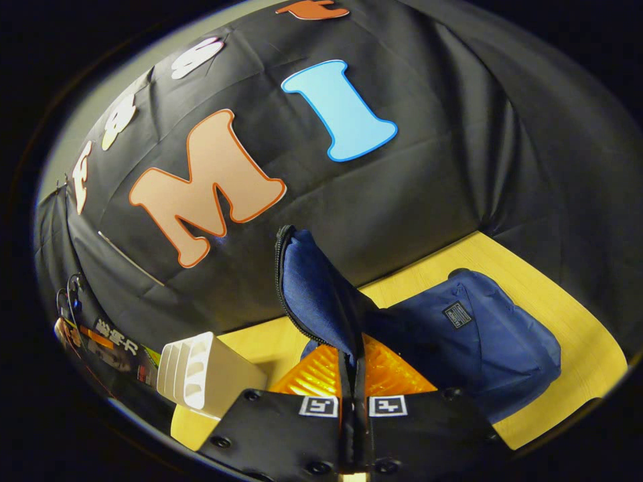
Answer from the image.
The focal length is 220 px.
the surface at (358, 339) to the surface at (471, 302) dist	25 cm
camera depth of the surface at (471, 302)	26 cm
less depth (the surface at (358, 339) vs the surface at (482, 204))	the surface at (358, 339)
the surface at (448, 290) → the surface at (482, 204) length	31 cm
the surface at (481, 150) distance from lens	35 cm
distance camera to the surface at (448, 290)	30 cm
